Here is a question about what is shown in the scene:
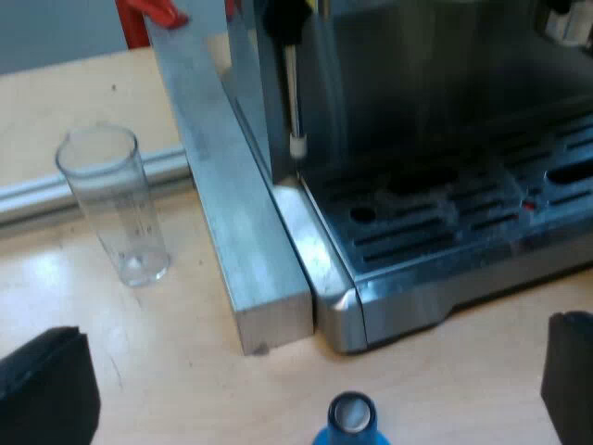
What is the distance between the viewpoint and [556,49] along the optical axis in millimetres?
434

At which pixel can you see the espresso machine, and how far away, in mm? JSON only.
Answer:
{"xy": [446, 185], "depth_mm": 416}

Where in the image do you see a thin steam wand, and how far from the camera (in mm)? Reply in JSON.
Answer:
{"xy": [292, 102], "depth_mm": 381}

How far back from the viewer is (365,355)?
387 millimetres

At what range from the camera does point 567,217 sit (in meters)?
0.388

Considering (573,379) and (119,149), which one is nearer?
(573,379)

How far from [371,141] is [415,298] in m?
0.135

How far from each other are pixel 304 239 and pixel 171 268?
0.406ft

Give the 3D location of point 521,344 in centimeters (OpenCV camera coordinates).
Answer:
(14.8, 7.4, 38.6)

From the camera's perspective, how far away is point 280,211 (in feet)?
1.358

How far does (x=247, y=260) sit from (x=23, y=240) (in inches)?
8.75

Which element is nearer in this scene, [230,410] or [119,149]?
[230,410]

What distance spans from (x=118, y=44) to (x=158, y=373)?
1.849ft

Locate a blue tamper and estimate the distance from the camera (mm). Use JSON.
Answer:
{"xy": [351, 422], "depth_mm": 282}

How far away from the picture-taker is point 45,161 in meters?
0.555

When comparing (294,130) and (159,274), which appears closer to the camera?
(294,130)

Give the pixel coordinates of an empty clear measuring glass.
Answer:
[116, 204]

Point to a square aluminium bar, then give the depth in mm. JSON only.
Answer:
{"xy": [233, 222], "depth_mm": 408}

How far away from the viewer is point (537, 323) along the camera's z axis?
397 mm

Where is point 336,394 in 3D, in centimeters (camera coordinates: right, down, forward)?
(2.1, 10.3, 36.8)

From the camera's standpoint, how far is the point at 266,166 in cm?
44.4

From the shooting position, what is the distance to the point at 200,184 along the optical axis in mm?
439
